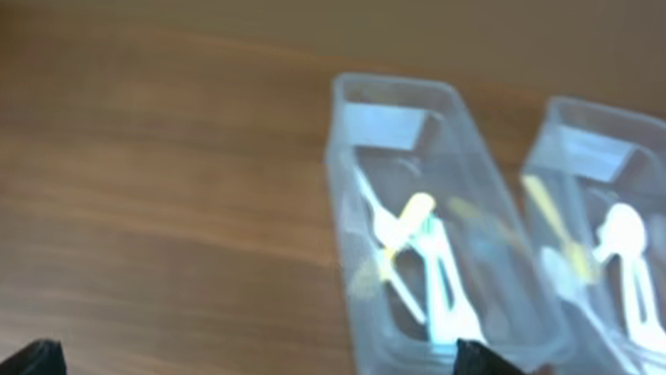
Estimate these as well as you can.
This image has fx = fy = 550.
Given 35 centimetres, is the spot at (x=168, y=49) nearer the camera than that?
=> no
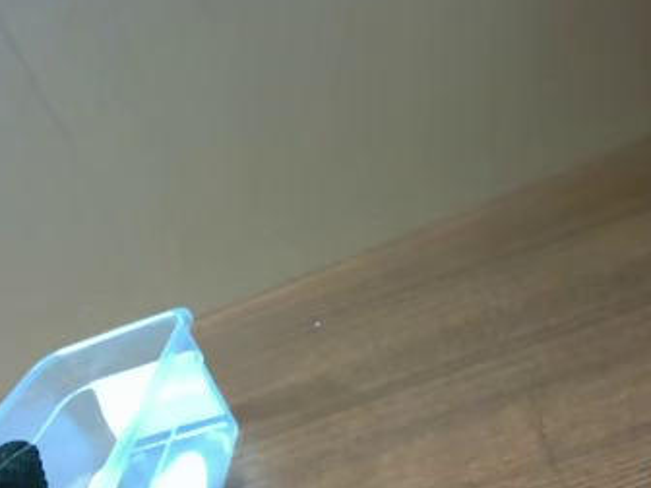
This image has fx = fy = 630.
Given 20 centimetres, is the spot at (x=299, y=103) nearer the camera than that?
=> no
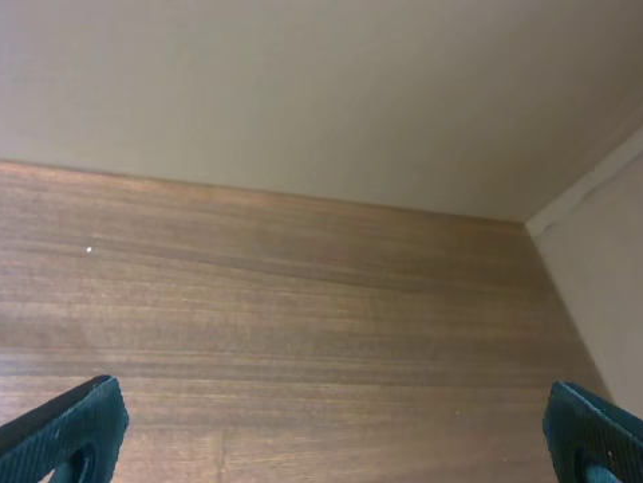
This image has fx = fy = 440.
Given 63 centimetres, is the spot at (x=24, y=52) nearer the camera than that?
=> yes
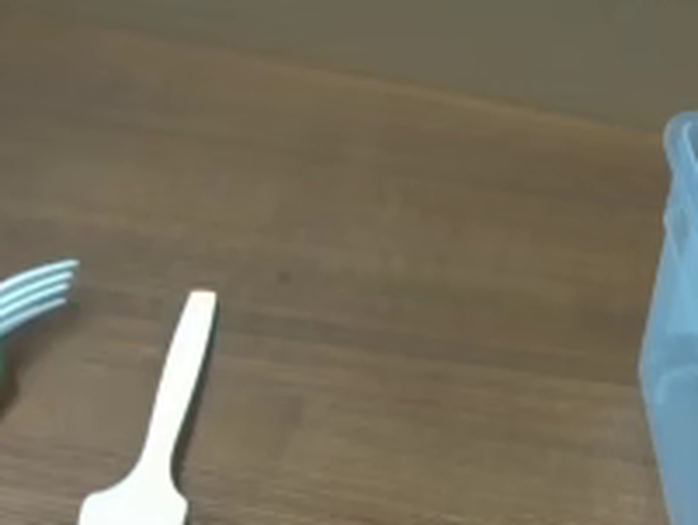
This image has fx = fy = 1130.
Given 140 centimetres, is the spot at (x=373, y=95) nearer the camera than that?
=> yes
